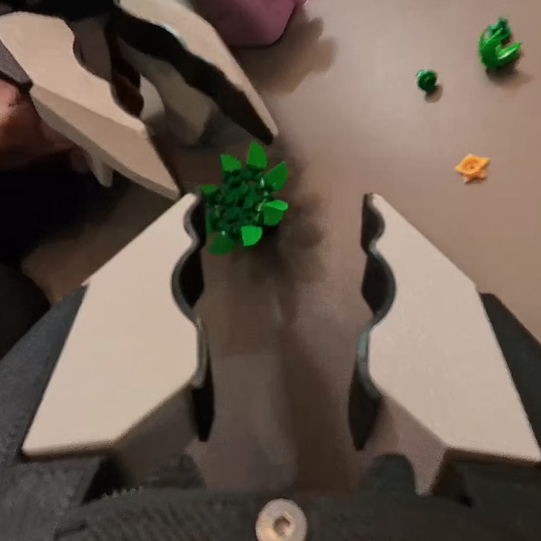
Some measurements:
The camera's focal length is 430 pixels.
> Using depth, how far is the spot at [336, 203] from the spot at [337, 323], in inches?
Approx. 1.9 inches
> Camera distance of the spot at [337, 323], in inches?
Approx. 6.1 inches
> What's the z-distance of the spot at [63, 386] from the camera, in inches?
Approx. 2.9 inches
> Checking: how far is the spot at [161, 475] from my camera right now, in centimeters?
Approx. 6.1 centimeters
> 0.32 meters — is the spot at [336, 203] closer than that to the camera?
Yes
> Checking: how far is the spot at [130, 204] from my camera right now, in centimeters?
Approx. 25.6 centimeters
